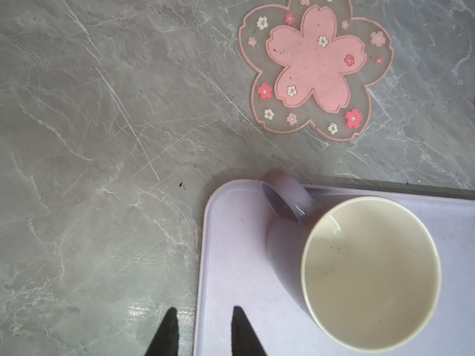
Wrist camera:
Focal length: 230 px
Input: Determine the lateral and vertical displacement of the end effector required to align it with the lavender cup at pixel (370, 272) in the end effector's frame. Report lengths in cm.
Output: 13.3cm to the right, then 5.0cm down.
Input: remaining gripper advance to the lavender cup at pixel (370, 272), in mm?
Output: About 73mm.
